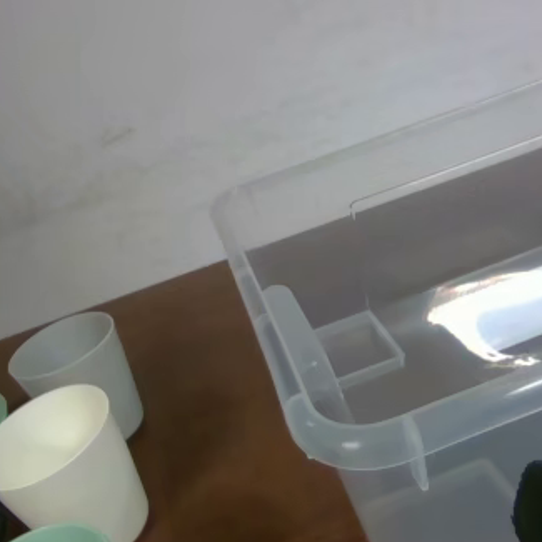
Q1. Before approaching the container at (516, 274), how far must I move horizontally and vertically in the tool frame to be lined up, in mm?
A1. 200 right and 97 down

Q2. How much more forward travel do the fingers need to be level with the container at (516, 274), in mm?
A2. 325

